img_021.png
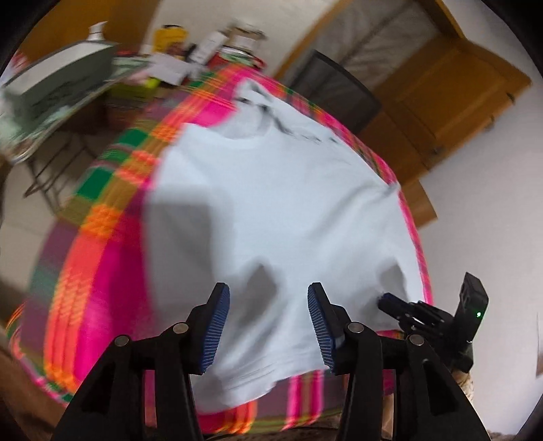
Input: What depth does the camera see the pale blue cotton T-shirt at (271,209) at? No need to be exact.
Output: 24 centimetres
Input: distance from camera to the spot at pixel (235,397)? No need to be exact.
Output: 12 centimetres
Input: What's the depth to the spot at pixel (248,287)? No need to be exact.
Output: 18 centimetres
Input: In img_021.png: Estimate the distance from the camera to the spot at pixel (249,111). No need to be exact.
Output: 27 centimetres
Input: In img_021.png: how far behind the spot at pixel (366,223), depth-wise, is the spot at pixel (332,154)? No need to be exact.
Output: 6 centimetres
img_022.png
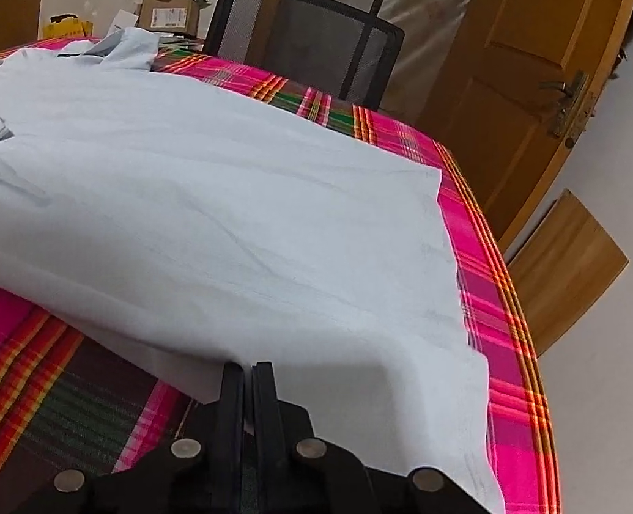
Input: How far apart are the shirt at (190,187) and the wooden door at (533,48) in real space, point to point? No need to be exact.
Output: 110 centimetres
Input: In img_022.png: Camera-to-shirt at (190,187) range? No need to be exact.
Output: 23 centimetres
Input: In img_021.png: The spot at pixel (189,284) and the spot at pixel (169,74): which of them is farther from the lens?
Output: the spot at pixel (169,74)
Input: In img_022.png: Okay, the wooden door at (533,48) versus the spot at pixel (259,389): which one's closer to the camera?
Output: the spot at pixel (259,389)
